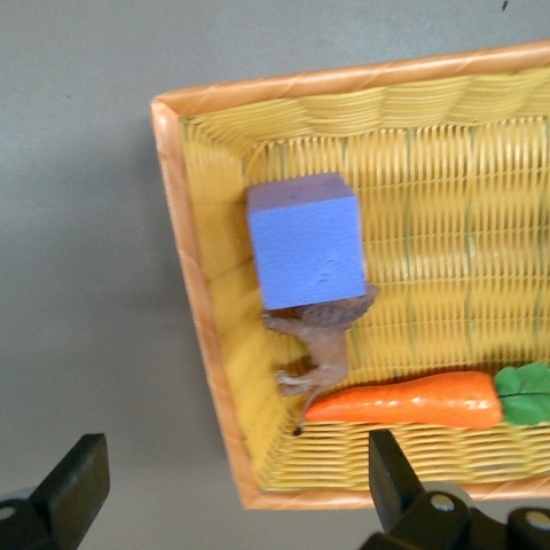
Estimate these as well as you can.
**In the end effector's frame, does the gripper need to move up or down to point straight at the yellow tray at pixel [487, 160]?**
Up

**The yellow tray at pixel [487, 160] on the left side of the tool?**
Nope

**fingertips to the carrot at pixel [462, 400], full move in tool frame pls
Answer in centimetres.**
Right: 14.9cm, down: 4.5cm, forward: 14.4cm

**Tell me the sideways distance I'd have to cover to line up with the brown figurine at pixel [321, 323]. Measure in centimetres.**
Right: 4.7cm

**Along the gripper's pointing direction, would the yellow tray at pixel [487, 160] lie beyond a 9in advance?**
Nope

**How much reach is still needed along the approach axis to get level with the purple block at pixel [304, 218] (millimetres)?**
83mm

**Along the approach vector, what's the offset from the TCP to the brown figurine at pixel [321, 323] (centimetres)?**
13.6cm

